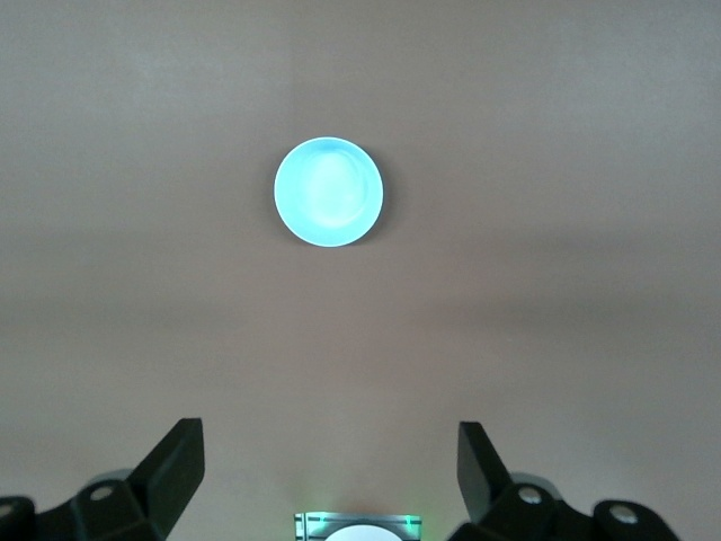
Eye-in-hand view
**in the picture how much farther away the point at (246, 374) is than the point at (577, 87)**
The camera's distance to the point at (246, 374) is greater than its distance to the point at (577, 87) by 4.8 inches.

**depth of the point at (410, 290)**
The point at (410, 290) lies at roughly 22.0 inches from the camera.

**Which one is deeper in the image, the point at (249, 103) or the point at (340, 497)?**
Of the point at (340, 497) and the point at (249, 103), the one with the larger depth is the point at (340, 497).

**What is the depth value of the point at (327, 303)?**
Along the camera's viewing axis, the point at (327, 303) is 22.3 inches out.

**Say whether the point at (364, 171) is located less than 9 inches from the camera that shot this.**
no

